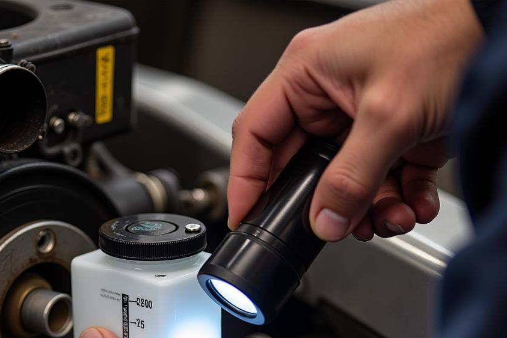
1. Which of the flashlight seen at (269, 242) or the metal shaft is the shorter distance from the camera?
Should be the flashlight.
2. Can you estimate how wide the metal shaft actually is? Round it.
roughly 1 in
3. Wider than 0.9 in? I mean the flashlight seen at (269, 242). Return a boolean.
true
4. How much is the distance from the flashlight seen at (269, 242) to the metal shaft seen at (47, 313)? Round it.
It comes to 7 in.
